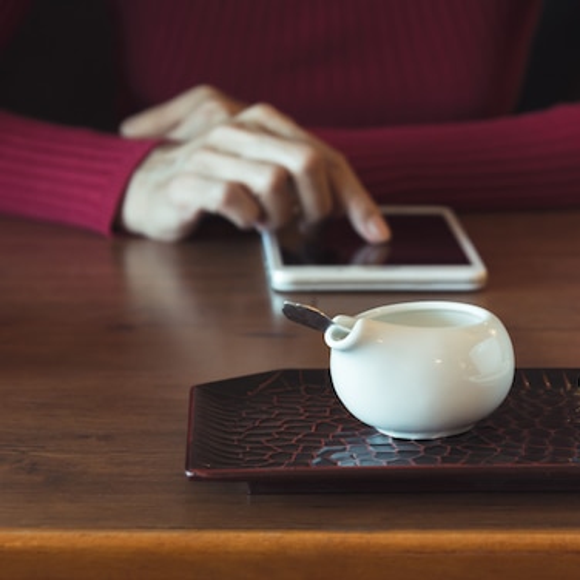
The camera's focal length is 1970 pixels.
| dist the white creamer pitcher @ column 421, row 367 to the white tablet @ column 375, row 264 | 380 mm |
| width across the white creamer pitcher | 83 mm |
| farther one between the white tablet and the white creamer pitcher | The white tablet |
